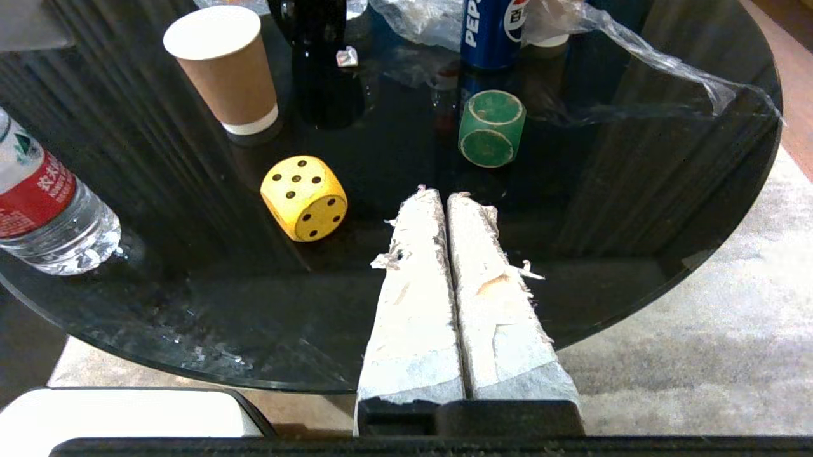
**Ranking the objects by how close they appear to the image's bottom edge, closest first, does the dark green die at <491, 128> rank above the yellow die at <305, 198>?**
No

**Calling sorted(objects, key=lambda o: o.y) on pixel coordinates with y pointing down, which is last, the dark green die at <491, 128> or the yellow die at <305, 198>?**
The yellow die

**Which horizontal direction in the image must a gripper holding the dark green die at <491, 128> go to deliver it to the yellow die at <305, 198>, left or right?**
Left

